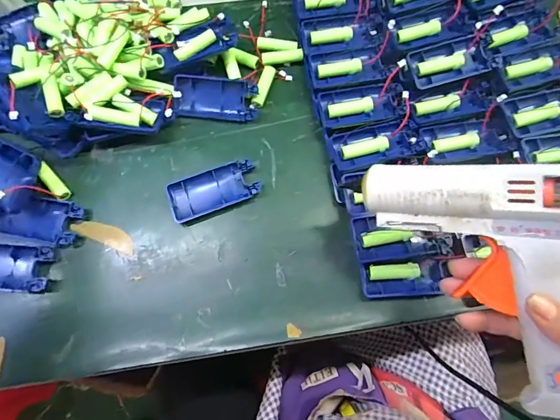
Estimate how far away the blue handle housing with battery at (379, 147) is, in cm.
42.3
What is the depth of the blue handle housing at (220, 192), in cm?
41.2
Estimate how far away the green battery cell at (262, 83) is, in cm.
45.1
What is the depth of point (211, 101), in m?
0.43
